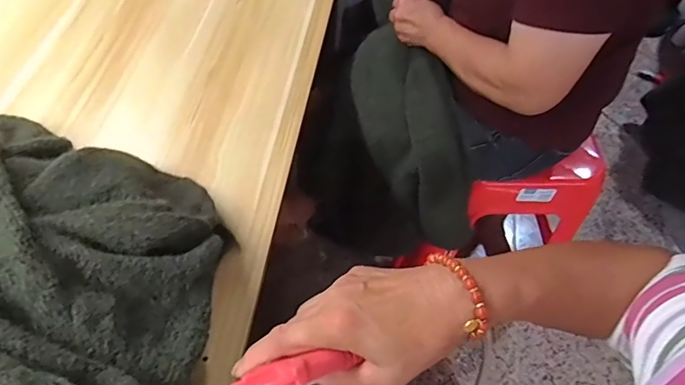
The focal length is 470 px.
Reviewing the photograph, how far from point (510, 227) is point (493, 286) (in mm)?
1151

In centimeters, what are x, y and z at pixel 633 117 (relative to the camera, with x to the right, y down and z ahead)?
(101.4, -25.9, 168.6)

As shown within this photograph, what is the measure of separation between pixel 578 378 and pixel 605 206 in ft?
1.784

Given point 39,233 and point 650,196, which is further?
point 650,196

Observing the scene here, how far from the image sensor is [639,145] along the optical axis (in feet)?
5.250

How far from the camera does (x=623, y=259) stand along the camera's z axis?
37.3 centimetres

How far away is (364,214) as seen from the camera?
0.992 metres

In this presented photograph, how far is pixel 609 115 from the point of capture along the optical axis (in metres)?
1.677

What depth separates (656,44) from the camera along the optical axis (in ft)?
5.436

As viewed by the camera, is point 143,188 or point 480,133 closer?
point 143,188

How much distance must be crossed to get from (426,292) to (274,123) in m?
0.396

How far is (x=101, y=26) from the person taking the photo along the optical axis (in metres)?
0.730

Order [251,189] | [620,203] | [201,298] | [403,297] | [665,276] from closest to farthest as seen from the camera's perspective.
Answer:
[403,297] < [665,276] < [201,298] < [251,189] < [620,203]

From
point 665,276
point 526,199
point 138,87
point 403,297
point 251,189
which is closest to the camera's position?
point 403,297

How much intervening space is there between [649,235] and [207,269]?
56.37 inches

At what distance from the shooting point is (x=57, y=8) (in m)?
0.754

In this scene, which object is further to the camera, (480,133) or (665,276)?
(480,133)

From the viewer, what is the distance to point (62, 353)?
13.17 inches

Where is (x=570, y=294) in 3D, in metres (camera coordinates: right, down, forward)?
(0.165, 0.074, 0.346)

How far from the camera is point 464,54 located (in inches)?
25.67

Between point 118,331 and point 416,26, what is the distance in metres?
0.590

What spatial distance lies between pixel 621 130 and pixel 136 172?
1.650 m

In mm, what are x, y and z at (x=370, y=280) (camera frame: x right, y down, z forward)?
(19, 59, 316)
